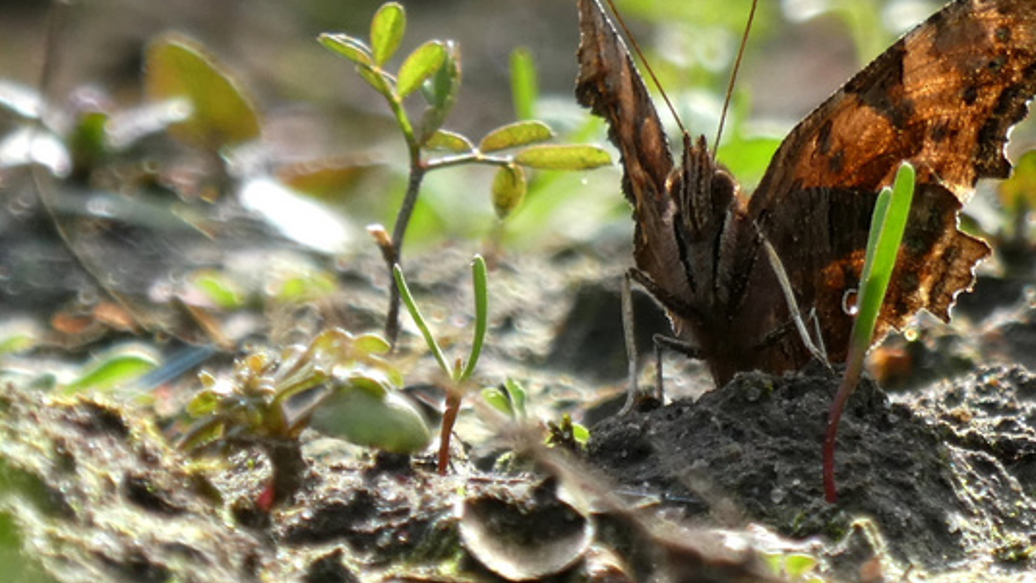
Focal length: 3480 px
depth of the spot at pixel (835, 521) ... 197 millimeters.
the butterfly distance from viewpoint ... 202 millimeters.
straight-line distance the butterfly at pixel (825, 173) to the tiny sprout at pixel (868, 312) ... 12 millimeters.
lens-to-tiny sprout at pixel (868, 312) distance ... 194 millimeters.
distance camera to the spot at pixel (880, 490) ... 200 millimeters.
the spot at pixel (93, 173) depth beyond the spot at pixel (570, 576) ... 69 millimeters.
